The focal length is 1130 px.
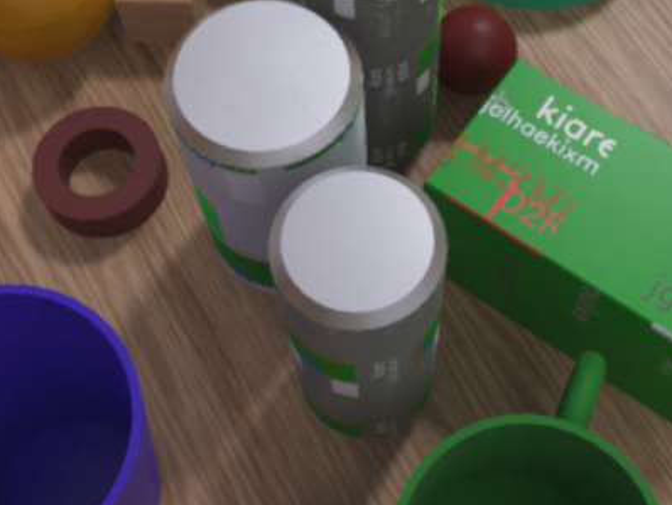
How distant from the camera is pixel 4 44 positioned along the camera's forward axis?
0.482m

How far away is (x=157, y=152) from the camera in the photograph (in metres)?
0.477

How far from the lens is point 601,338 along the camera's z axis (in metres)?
0.417

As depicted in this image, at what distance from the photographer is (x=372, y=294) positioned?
0.325m

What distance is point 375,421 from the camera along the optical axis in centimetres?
41.9

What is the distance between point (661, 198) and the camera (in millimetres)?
397

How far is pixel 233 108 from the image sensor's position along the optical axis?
0.365 m

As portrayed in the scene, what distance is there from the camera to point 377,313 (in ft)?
1.062

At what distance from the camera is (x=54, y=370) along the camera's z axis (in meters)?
0.411
